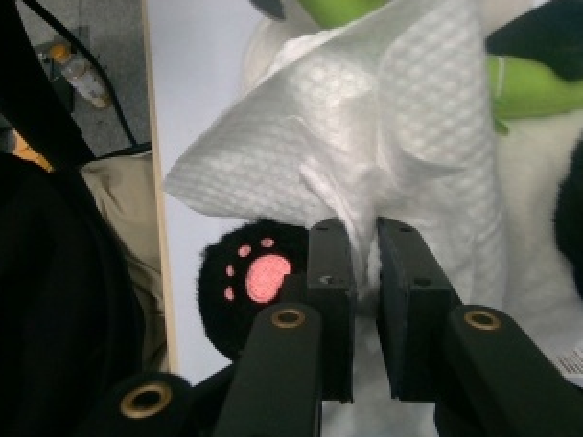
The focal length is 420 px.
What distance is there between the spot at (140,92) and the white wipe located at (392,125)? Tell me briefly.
roughly 1268 mm
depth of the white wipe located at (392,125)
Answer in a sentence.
The white wipe located at (392,125) sits about 94 mm away.
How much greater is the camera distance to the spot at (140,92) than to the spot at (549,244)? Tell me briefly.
1112 mm.
